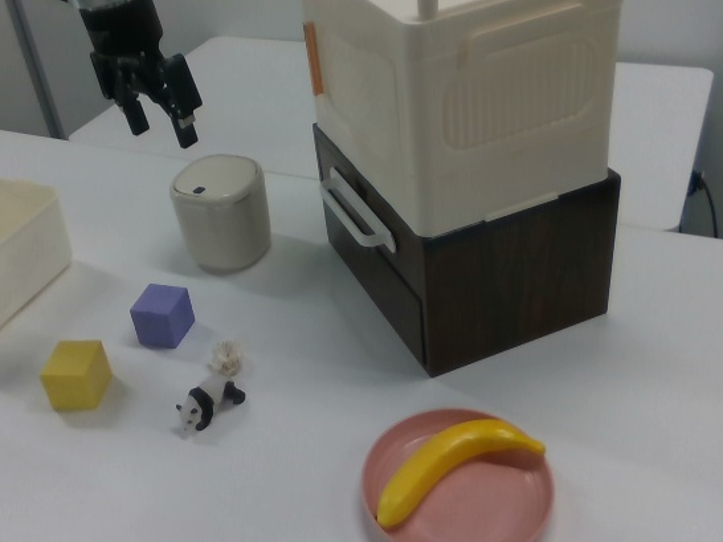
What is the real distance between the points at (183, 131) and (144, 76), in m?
0.071
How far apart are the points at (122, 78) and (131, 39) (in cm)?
6.5
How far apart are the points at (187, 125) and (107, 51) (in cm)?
11.1
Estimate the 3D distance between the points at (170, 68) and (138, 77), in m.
0.049
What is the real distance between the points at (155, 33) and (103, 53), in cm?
5.7
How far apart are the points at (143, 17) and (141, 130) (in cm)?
16.1
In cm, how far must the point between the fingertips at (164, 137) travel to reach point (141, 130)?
4.3
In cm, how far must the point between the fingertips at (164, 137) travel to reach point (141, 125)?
4.4
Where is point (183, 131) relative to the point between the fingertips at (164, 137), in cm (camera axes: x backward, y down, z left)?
4.7, -0.1, -2.8
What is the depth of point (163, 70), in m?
0.820
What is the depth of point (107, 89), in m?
0.920
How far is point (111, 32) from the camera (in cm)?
81.3
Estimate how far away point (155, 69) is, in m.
0.838
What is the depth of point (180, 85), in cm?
83.0
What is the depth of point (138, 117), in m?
0.937
